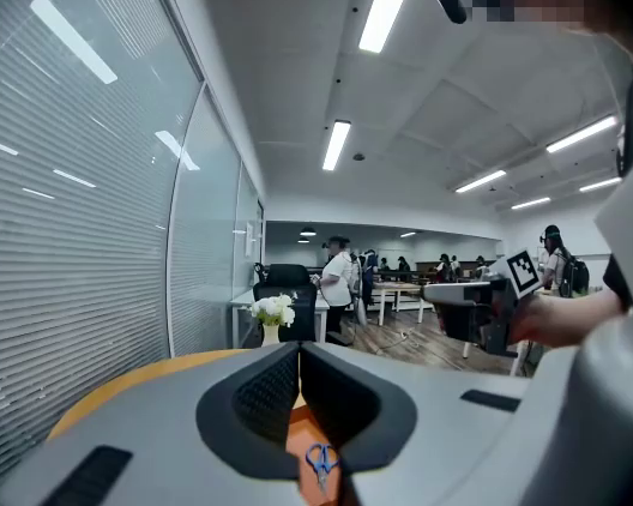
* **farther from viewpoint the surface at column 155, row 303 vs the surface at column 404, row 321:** The surface at column 404, row 321
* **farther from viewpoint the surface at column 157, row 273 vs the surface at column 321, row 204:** The surface at column 321, row 204
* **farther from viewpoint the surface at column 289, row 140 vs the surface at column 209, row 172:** The surface at column 289, row 140
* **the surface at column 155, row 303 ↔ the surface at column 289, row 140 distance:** 3.61 meters
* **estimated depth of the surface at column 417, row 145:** 3.44 meters
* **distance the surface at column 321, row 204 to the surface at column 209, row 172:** 3.21 meters
